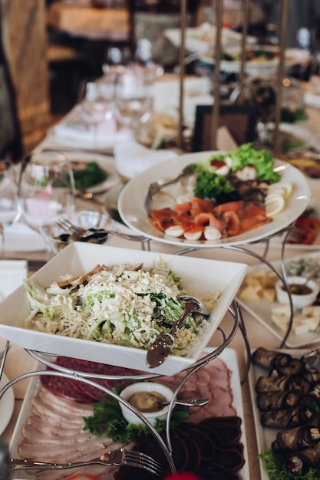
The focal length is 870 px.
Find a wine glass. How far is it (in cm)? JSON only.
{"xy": [45, 187], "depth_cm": 170.3}
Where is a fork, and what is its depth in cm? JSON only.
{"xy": [102, 459], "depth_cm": 109.7}
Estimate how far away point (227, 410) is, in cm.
120.4
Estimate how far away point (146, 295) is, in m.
1.050
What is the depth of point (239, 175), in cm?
146.5
